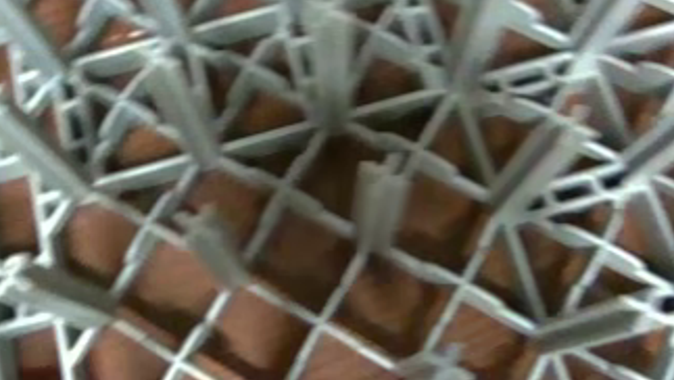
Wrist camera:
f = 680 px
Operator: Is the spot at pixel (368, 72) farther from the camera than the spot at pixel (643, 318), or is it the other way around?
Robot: spot at pixel (368, 72)
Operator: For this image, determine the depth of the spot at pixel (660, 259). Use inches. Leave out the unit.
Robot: 10.3
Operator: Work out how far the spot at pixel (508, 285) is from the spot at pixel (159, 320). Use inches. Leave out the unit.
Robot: 5.4
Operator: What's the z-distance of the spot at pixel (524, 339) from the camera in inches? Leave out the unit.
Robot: 10.4
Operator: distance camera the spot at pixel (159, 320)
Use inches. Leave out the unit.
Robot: 10.4
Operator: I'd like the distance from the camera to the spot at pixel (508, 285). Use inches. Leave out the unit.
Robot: 10.4
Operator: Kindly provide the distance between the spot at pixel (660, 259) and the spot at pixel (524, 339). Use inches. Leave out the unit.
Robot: 2.3
